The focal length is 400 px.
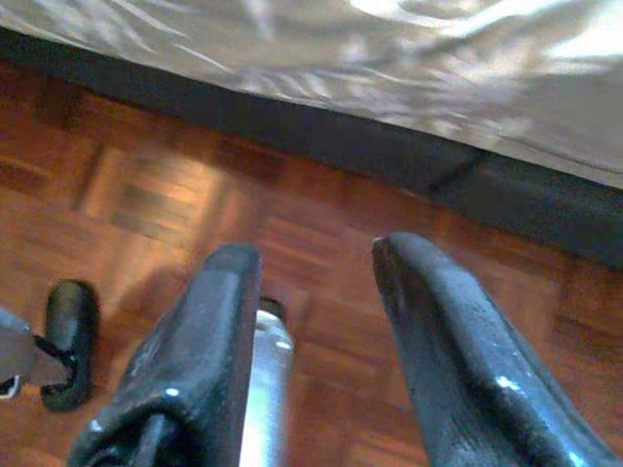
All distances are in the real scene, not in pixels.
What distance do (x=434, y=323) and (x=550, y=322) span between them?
28.12 inches

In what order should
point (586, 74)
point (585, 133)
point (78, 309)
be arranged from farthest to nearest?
point (78, 309), point (585, 133), point (586, 74)

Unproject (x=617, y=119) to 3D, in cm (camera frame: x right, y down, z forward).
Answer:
(24.1, -8.7, 30.8)

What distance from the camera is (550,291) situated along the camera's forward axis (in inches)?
25.87

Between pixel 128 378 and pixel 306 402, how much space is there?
0.633 metres

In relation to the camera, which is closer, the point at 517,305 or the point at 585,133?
the point at 585,133

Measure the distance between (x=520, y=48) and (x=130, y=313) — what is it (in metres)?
0.641

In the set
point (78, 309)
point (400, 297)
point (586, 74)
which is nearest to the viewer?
point (400, 297)

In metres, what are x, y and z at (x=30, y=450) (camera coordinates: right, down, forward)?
(-0.451, 0.356, 0.625)

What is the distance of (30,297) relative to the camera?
0.647 m

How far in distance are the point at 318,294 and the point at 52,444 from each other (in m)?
0.491

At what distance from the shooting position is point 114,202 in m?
0.662

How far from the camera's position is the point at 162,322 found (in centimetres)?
6.6

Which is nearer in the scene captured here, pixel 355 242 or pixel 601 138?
pixel 601 138

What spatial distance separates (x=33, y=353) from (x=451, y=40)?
1.798 ft

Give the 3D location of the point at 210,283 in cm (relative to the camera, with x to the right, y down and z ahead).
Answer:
(-1.8, 1.0, 7.1)

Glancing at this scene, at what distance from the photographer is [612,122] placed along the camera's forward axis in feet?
1.030

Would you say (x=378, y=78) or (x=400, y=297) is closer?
(x=400, y=297)

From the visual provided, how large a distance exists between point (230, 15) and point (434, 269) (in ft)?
0.958

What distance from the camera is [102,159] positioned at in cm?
66.9

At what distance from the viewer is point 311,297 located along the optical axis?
656mm

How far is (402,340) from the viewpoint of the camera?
3.35 inches

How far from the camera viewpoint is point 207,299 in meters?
0.067
